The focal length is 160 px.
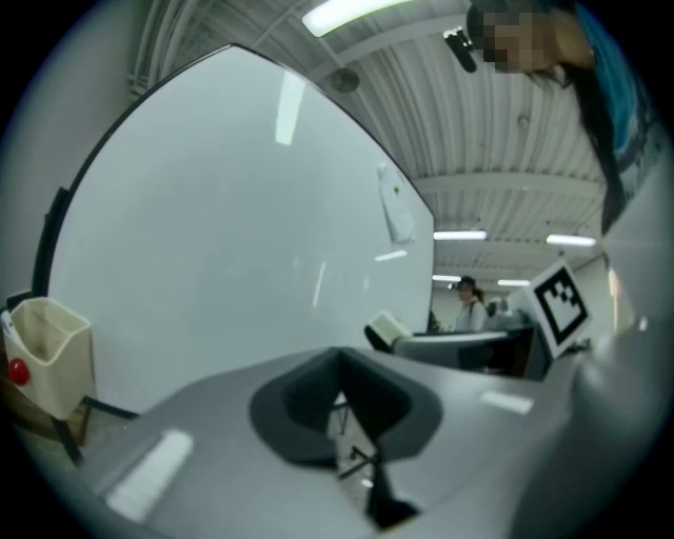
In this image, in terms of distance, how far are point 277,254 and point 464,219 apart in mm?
3352

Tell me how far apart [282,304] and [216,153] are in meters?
0.304

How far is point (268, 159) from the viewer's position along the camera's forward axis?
263 mm

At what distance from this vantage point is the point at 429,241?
77.8cm

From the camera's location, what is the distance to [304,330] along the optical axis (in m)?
0.303

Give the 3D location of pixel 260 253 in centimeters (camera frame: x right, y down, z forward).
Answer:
(-13.4, -2.7, 25.7)

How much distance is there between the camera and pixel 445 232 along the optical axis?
237.3 cm

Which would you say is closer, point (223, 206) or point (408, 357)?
point (408, 357)

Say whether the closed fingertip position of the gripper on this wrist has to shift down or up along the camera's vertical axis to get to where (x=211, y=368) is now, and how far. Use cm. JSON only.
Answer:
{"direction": "down", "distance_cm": 11.0}

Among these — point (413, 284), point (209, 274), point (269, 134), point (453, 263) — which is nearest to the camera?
point (209, 274)

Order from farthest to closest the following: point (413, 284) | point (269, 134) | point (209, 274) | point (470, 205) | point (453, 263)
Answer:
point (453, 263) > point (470, 205) > point (413, 284) > point (269, 134) > point (209, 274)

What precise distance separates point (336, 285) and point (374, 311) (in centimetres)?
16.1

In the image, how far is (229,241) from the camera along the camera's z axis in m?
0.224

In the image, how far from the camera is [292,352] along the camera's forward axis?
28.3 cm

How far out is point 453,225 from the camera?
2.707 meters

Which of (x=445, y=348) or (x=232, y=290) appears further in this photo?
(x=232, y=290)

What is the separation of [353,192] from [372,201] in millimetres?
82

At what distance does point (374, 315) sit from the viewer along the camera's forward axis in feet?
1.453

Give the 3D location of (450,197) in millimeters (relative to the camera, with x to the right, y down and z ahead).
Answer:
(1726, -1110, 2044)

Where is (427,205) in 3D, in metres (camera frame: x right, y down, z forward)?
(0.504, -0.361, 0.805)

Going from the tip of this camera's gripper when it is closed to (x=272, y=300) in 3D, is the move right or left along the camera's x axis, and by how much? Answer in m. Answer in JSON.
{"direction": "left", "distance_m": 0.125}

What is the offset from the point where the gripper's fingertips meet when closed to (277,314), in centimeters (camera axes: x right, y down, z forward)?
(-11.8, 2.9, 16.1)

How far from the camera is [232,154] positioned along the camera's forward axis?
0.721 feet

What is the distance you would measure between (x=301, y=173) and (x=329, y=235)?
0.151 metres

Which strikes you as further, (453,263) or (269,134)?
(453,263)

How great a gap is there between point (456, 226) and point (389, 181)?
3100 mm

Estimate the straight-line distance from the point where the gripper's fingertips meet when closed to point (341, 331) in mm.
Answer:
270
